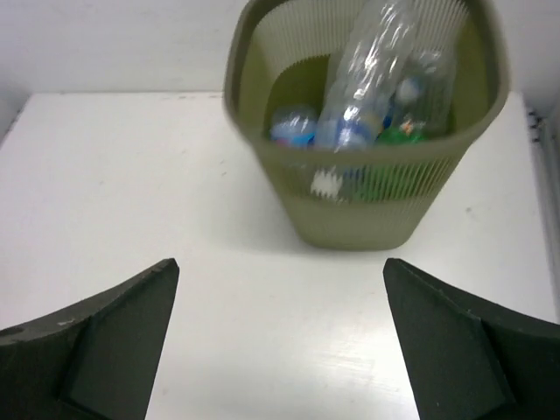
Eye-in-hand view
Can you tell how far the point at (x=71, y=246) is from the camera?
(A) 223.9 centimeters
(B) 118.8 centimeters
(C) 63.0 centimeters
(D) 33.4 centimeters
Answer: C
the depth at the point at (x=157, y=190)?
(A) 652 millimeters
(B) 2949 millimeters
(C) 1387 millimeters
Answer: A
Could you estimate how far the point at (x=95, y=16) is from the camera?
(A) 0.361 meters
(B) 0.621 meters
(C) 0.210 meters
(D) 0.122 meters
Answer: B
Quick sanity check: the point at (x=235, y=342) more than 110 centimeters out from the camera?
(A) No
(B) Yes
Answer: A
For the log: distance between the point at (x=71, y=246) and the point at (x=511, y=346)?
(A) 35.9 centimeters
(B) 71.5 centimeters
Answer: B
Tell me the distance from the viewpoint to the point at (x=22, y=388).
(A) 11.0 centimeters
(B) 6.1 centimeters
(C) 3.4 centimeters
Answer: B
